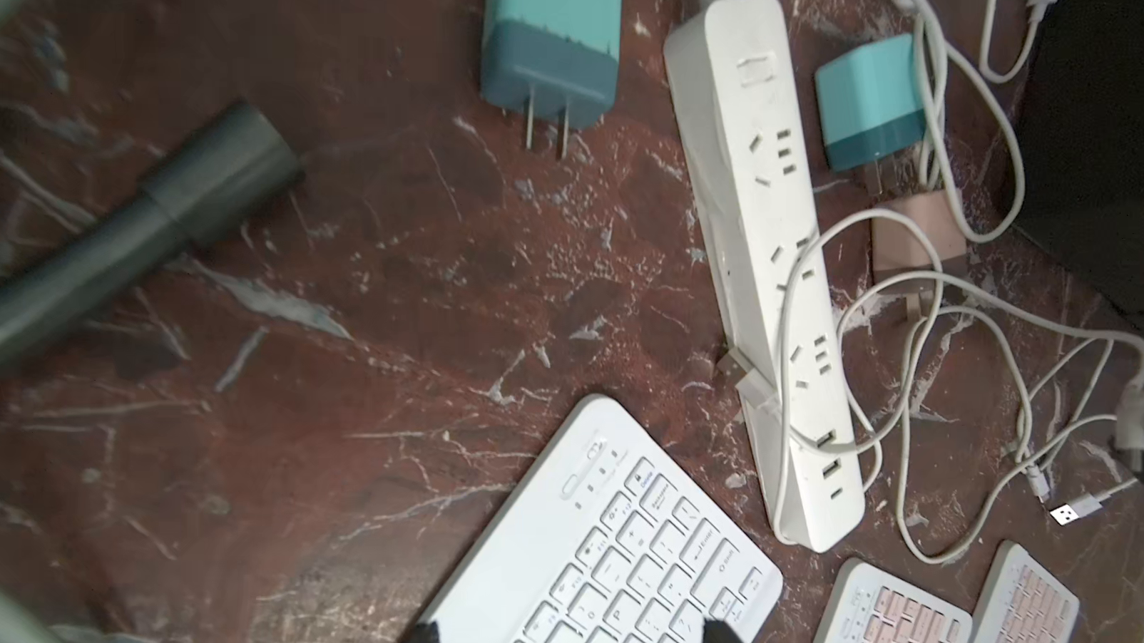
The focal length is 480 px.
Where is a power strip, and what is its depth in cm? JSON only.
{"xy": [728, 61], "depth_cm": 17.6}
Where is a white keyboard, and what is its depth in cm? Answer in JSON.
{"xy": [609, 557], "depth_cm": 20.0}
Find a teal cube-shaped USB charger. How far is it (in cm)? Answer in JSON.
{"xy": [552, 11], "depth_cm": 14.6}
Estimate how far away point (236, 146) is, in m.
0.12
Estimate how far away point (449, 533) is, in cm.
17.5
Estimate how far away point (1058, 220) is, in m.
0.28
